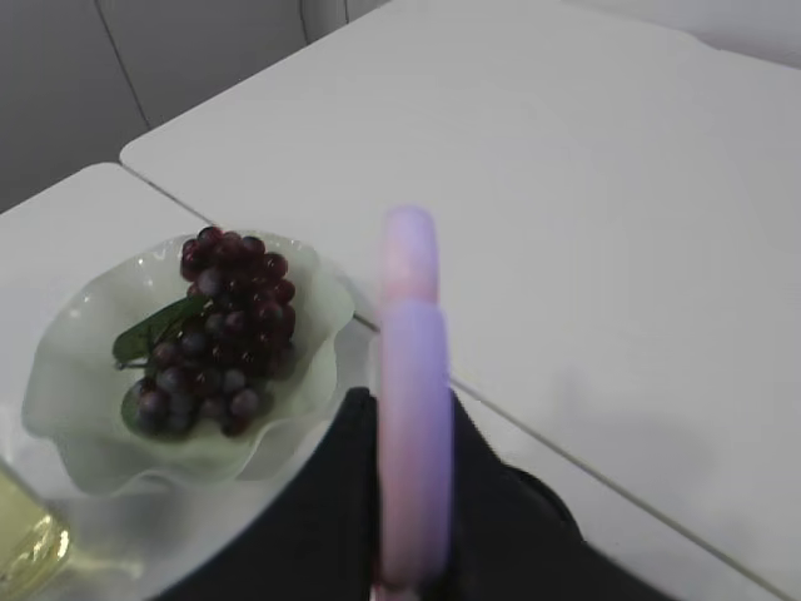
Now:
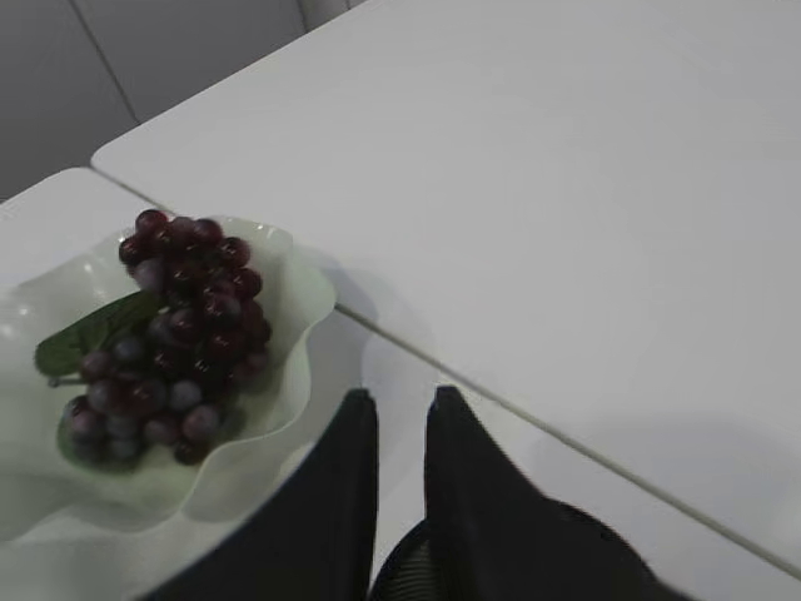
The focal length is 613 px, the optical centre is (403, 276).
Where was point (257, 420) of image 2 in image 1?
[285, 402]
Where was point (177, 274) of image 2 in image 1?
[232, 283]
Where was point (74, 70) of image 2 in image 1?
[86, 57]
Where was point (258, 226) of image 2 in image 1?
[291, 241]
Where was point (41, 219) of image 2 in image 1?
[77, 211]
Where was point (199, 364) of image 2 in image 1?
[245, 356]
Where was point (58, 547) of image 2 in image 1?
[125, 497]
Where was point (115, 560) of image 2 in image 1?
[175, 508]
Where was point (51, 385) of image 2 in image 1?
[117, 367]
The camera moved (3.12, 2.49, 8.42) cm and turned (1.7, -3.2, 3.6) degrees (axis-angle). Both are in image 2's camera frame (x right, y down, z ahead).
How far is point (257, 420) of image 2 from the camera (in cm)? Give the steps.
In image 1: (285, 402)
Lens distortion: small
Corrected for the turn = (285, 402) rotated by (-1.7, 3.2, -3.6) degrees = (328, 426)
Shift in x = 328 − 257 = 71 px
Pixels from centre = 328 − 403 = -75 px
Depth = (focal length × move right − pixels from centre × move ahead) ÷ shift = (613 × 3.12 − (-75) × 8.42) ÷ 71 = (1912.56 − (-631.5)) ÷ 71 = 2544.06 ÷ 71 = 35.8 cm
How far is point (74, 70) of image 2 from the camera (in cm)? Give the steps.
In image 1: (86, 57)
Lens distortion: small
Corrected for the turn = (86, 57) rotated by (-1.7, 3.2, -3.6) degrees = (119, 101)
Shift in x = 119 − 74 = 45 px
Pixels from centre = 119 − 403 = -284 px
Depth = (focal length × move right − pixels from centre × move ahead) ÷ shift = (613 × 3.12 − (-284) × 8.42) ÷ 45 = (1912.56 − (-2391.28)) ÷ 45 = 4303.84 ÷ 45 = 95.6 cm
